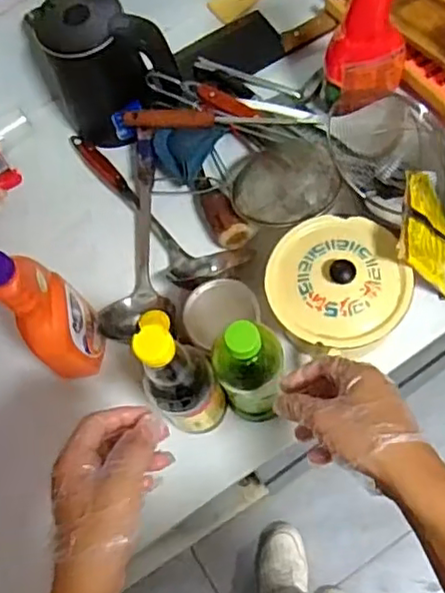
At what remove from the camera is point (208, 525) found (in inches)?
56.20

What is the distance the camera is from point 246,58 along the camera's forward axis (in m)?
0.948

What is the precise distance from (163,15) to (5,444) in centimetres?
62.1

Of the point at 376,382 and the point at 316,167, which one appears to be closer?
the point at 376,382

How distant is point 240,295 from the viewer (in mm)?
673

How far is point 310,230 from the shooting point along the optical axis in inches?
26.45

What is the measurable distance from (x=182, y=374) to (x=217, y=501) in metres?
0.985

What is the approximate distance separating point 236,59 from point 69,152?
0.963 ft

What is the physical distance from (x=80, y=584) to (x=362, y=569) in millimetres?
1144

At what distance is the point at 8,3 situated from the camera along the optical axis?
0.798 m

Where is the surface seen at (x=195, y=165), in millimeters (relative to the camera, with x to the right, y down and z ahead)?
(-34, -168, 795)

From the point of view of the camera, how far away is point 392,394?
0.459m

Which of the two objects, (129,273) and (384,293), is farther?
(129,273)

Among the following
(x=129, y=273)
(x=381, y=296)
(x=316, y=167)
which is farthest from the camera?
(x=129, y=273)

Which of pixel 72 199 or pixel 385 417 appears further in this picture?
pixel 72 199

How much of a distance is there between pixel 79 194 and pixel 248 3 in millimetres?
399

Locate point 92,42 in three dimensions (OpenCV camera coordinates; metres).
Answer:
(-0.156, -0.305, 0.748)

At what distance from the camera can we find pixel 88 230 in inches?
32.72

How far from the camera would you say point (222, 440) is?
69.5 cm

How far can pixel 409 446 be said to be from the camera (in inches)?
16.57

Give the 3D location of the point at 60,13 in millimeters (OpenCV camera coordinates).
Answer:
(-195, -341, 750)

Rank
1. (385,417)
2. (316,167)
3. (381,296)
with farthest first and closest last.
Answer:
(316,167) > (381,296) > (385,417)

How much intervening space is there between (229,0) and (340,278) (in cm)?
53.5
